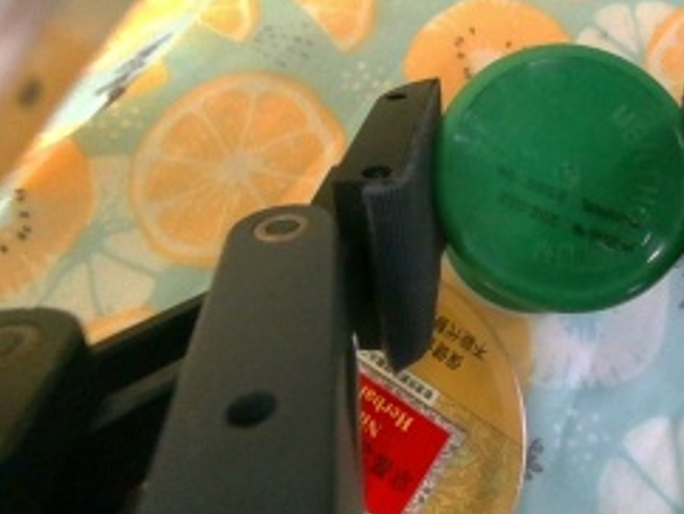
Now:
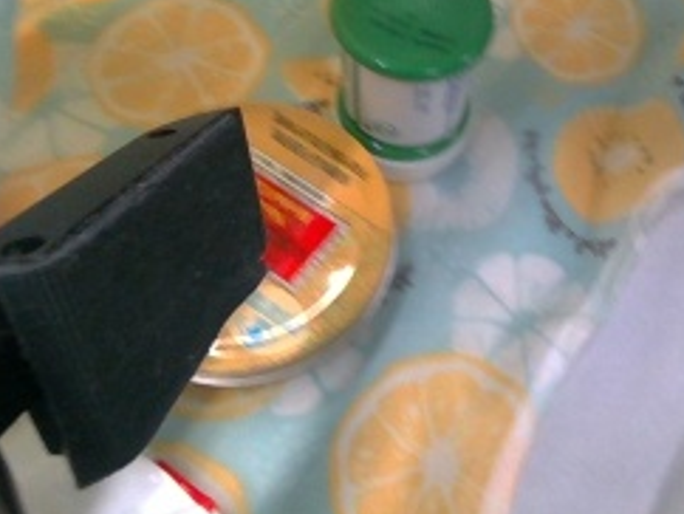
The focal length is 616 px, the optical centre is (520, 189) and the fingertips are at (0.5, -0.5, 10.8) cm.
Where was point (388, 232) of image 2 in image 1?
[516, 439]
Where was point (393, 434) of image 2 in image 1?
out of view
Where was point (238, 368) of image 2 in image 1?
out of view
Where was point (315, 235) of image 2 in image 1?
[422, 453]
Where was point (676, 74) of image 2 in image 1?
out of view
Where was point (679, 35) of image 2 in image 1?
out of view
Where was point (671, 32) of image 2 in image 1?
out of view
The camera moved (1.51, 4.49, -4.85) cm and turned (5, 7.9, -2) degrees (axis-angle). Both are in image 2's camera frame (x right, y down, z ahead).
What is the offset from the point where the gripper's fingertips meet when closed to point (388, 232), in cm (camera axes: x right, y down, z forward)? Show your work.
In image 1: (516, 439)
Lens distortion: small
Corrected for the turn = (516, 439) rotated by (-5, -7.9, 2) degrees = (418, 506)
Shift in y = 506 - 232 = 274 px
Pixels from centre = 506 - 189 = 317 px
Depth = (focal length · move down - pixels from centre · move ahead) / shift = (616 · 4.49 - 317 · (-4.85)) / 274 = (2765.84 - (-1537.45)) / 274 = 4303.29 / 274 = 15.7 cm
Right of the camera = (x - centre x) · depth / focal length = (388 - 520) · 15.7 / 616 = -3.4 cm
Down from the camera = (y - centre y) · depth / focal length = (232 - 189) · 15.7 / 616 = 1.1 cm
From the fingertips = (right, down, depth) - fingertips = (-3.4, 1.1, 15.7) - (0.5, -0.5, 10.8) = (-3.9, 1.6, 4.9) cm
Between the fingers? no
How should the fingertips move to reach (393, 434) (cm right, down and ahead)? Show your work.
In image 1: out of view, so can't triangulate
Estimated depth ≈ 15.5 cm
Right of the camera = (x - centre x) · depth / focal length = (393 - 520) · 15.5 / 616 = -3.2 cm
Down from the camera = (y - centre y) · depth / focal length = (434 - 189) · 15.5 / 616 = 6.2 cm
From the fingertips = (right, down, depth) - fingertips = (-3.2, 6.2, 15.5) - (0.5, -0.5, 10.8) = (-3.7, 6.7, 4.7) cm
Between the fingers? no
